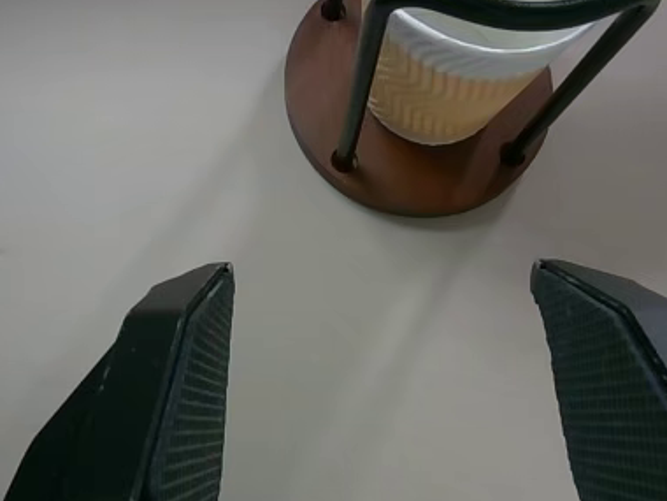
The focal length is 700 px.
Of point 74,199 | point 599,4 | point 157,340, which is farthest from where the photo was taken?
point 74,199

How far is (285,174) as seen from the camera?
26.6 centimetres

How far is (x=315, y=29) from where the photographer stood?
27.3 cm

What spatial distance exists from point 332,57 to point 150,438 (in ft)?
0.744

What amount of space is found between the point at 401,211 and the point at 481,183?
1.29 inches

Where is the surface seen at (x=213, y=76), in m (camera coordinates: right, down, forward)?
(-0.048, -0.069, 0.271)

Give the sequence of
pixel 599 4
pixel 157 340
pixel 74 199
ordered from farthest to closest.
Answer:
pixel 74 199
pixel 599 4
pixel 157 340

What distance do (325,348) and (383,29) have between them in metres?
0.124

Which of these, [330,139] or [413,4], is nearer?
[413,4]

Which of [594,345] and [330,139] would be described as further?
[330,139]

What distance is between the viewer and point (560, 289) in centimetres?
9.8

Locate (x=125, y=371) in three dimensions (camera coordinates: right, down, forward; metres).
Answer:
(-0.021, 0.012, 0.071)

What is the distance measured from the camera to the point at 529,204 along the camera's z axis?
271 millimetres

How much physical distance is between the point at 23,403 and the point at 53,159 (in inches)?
3.53

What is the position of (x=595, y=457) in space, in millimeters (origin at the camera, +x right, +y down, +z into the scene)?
(31, 25, 85)

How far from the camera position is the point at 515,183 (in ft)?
0.894

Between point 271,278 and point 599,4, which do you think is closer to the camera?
point 599,4

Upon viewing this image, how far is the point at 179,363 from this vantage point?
72 millimetres

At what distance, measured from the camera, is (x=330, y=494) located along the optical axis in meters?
0.242

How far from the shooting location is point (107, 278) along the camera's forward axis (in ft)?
0.822

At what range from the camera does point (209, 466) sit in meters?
0.080

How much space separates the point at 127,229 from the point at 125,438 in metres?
0.200

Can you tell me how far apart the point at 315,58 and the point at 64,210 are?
112mm
